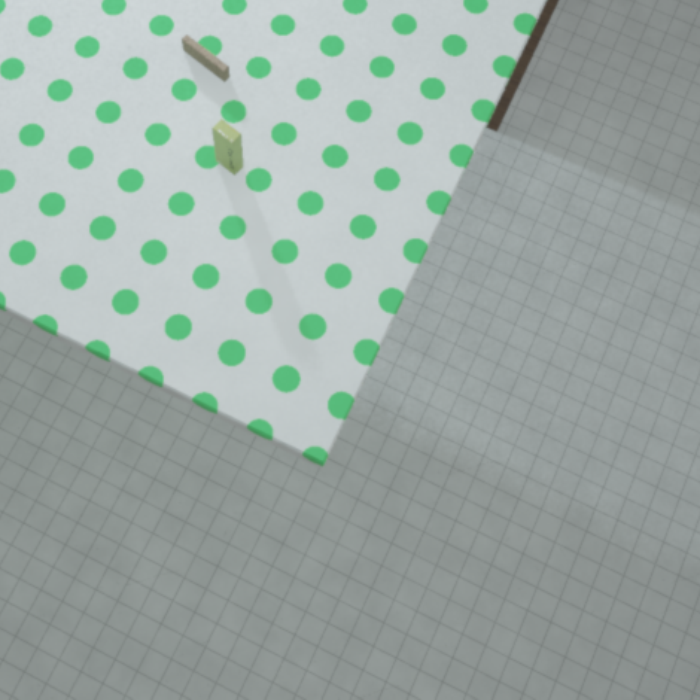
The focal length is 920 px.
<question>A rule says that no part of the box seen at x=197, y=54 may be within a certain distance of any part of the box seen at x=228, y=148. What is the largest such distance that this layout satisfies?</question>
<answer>about 7.1 cm</answer>
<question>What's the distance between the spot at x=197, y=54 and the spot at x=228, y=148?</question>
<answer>about 12.2 cm</answer>
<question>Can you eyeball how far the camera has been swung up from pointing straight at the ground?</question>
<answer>about 16°</answer>
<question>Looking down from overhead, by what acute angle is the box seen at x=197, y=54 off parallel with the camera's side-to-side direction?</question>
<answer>about 39°</answer>
